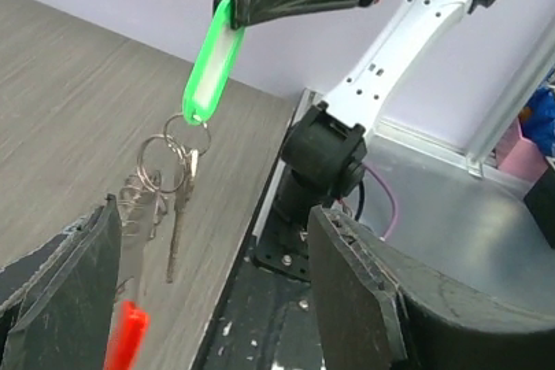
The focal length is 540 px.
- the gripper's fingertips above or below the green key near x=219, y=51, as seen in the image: below
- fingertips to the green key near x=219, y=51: 64 millimeters
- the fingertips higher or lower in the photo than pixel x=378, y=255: higher
